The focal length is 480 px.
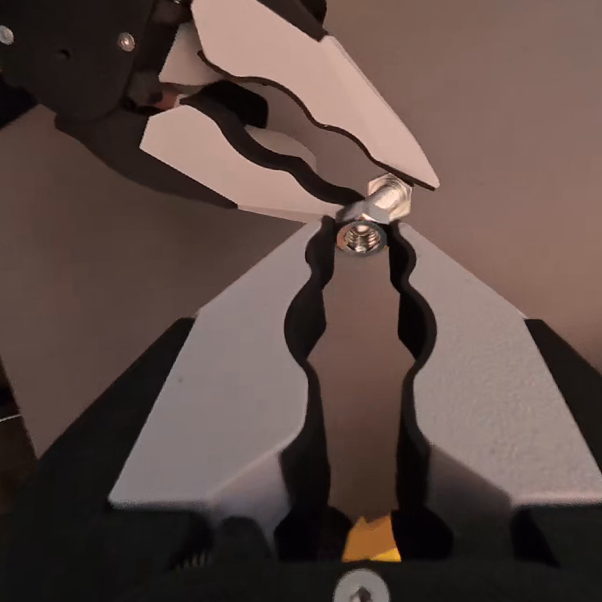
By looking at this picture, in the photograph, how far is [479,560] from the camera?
5.7 centimetres

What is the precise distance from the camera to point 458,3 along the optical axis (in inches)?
11.04

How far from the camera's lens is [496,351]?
0.274 ft

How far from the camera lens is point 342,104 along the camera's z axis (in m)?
0.157

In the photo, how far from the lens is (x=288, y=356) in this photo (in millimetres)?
88

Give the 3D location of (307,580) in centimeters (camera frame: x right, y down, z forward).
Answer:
(0.2, 3.0, 5.5)

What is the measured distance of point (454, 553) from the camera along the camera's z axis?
5.8 cm

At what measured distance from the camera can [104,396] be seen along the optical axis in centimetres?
8.6

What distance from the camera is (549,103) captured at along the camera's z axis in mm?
263

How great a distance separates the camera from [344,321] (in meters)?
0.315
